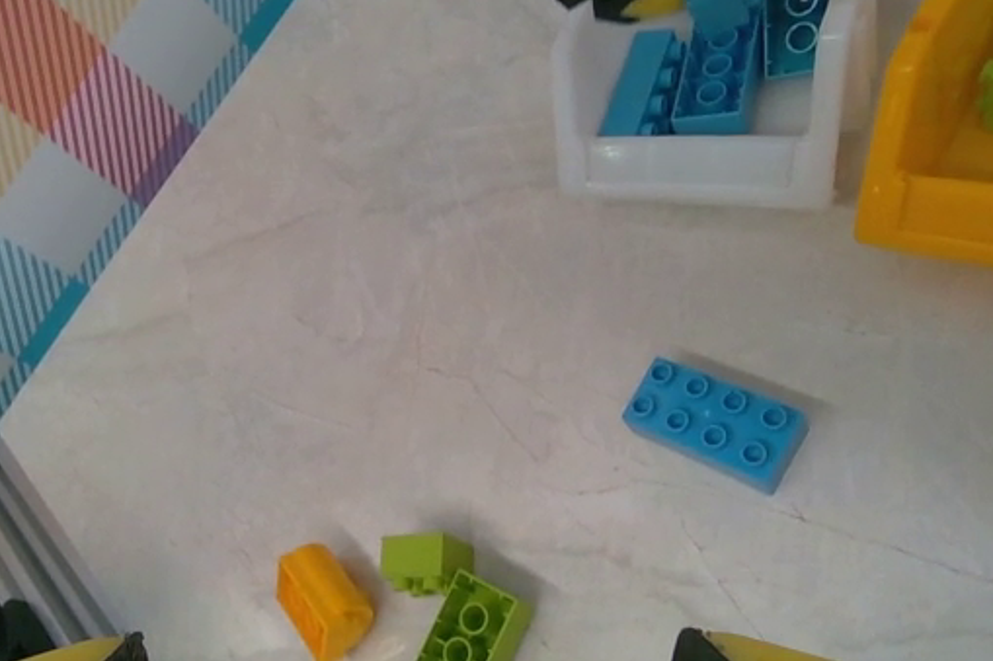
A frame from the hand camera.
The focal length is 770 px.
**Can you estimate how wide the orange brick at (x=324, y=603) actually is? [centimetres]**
About 4.0 centimetres.

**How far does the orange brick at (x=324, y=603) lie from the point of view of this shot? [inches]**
About 13.8 inches.

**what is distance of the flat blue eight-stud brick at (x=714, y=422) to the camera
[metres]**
About 0.305 metres.

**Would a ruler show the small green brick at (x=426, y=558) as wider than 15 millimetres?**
Yes.

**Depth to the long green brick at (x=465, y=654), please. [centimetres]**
About 33.3 centimetres.

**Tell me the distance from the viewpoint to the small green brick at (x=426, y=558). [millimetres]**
About 335 millimetres.

